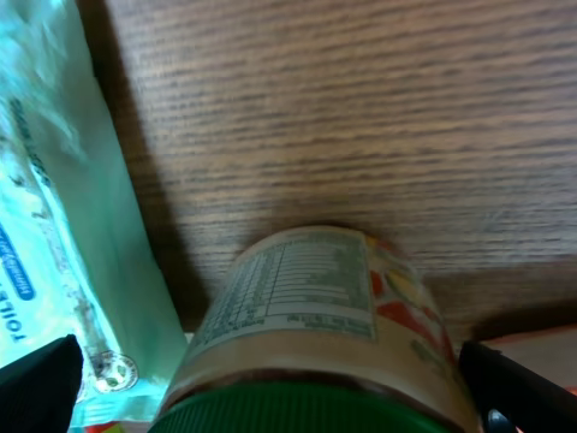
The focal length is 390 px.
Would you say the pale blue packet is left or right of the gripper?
Left.
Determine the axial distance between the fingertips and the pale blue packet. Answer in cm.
1.5 cm.
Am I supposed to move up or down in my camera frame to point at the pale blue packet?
Up.
